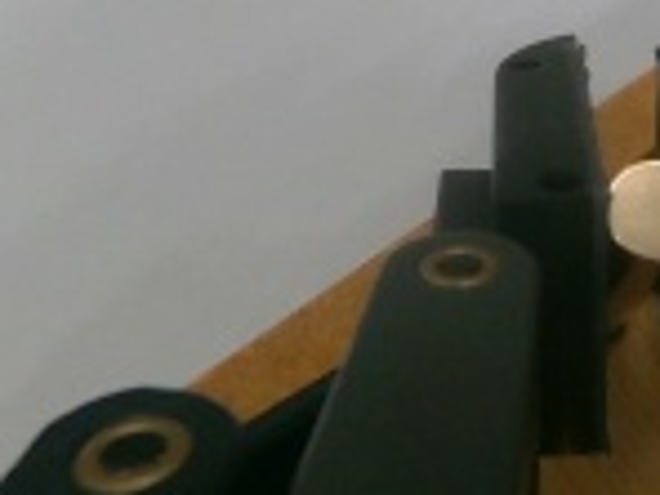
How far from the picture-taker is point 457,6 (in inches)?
6.72

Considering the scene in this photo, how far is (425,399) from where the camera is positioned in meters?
0.065

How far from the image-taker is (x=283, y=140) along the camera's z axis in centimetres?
16.5

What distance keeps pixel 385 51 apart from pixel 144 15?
1.69 inches

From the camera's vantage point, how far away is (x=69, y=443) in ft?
0.226

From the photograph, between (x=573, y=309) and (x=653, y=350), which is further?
(x=653, y=350)

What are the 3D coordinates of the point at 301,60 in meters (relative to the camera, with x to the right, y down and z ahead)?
(-0.005, -0.032, 0.171)

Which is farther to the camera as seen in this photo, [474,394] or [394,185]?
[394,185]

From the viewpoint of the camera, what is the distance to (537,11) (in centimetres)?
16.9

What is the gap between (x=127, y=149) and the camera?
0.552 feet

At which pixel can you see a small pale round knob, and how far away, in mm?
(648, 207), 91 mm

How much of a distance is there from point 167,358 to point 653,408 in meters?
0.075

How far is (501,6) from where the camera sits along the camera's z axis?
17.0 cm

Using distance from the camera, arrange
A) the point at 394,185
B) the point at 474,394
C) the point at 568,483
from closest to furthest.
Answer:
the point at 474,394 < the point at 568,483 < the point at 394,185

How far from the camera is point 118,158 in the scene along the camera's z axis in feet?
0.550

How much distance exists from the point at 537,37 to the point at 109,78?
0.241 feet

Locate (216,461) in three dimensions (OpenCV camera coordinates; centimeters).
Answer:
(-0.7, 1.3, 6.6)

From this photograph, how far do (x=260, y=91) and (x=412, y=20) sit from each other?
0.096ft
